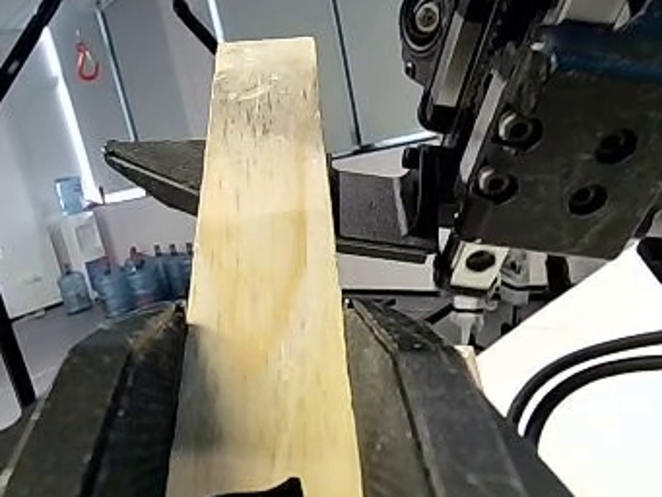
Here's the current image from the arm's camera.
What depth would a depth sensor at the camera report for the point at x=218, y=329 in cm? From the viewpoint of this photo, the point at x=218, y=329 is 9.7cm away.
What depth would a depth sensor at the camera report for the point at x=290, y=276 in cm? From the viewpoint of this photo, the point at x=290, y=276 is 10.3cm away.
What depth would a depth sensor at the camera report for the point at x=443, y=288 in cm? From the viewpoint of this photo, the point at x=443, y=288 is 13.9cm away.
